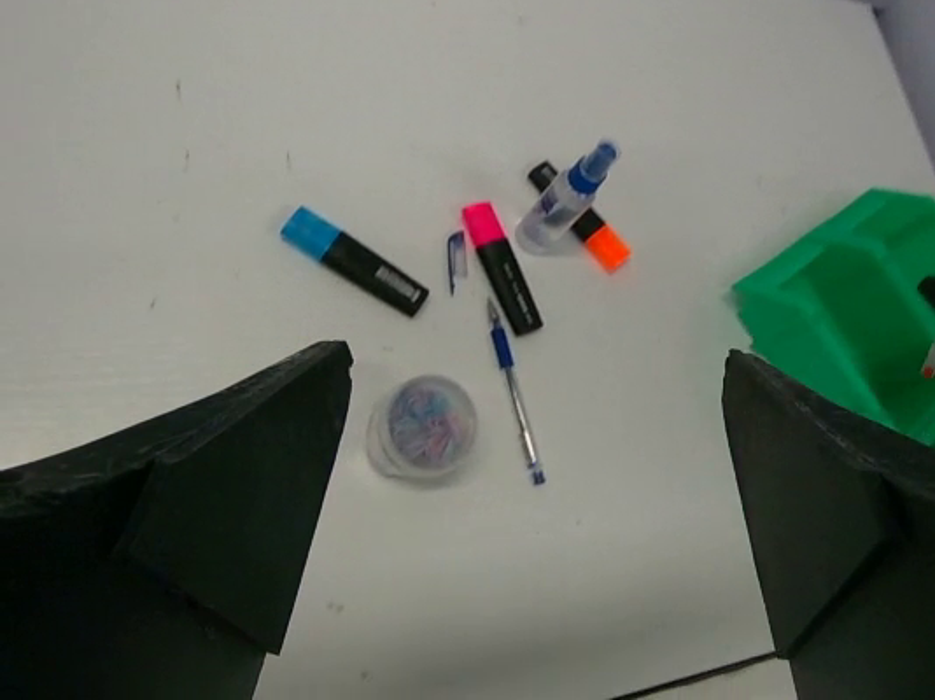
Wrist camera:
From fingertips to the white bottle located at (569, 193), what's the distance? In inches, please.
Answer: 13.0 inches
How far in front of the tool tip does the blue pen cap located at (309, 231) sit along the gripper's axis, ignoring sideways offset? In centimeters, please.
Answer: 23.4 centimeters
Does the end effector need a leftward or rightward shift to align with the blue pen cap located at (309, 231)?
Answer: Left
